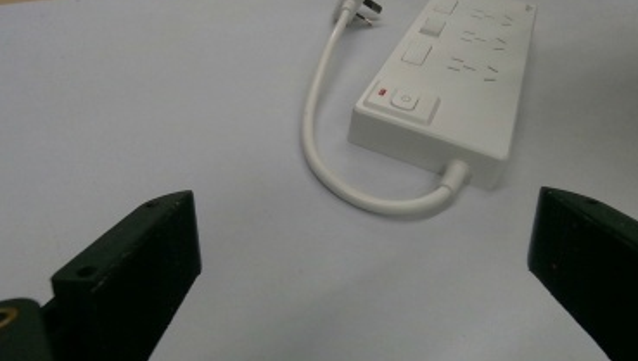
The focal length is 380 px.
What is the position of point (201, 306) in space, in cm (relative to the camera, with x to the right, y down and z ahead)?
(-4.8, 5.2, 15.4)

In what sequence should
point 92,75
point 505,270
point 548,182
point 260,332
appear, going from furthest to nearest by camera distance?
point 92,75 > point 548,182 > point 505,270 > point 260,332

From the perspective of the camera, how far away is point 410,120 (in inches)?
8.00

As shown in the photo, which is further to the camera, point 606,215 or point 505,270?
point 505,270

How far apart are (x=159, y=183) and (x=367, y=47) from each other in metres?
0.195

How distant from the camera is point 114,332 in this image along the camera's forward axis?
6.4 cm

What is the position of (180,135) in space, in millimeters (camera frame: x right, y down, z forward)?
(-81, -26, 222)

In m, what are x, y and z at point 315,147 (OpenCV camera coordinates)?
(-0.002, -0.018, 0.212)

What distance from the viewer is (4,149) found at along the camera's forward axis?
0.682ft

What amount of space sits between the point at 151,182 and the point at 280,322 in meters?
0.102

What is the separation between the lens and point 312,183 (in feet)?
0.662

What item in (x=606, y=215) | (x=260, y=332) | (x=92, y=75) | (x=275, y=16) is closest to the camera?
(x=606, y=215)

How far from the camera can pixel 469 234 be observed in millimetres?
185

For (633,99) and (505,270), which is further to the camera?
(633,99)

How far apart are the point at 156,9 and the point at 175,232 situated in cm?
31.1

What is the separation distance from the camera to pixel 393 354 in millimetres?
144

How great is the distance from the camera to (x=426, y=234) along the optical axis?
0.184 metres

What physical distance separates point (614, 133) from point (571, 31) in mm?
149

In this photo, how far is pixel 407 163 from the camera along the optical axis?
21.5cm

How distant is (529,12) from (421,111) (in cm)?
18.5

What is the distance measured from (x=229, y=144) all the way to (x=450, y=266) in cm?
13.7

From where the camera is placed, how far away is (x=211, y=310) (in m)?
0.154
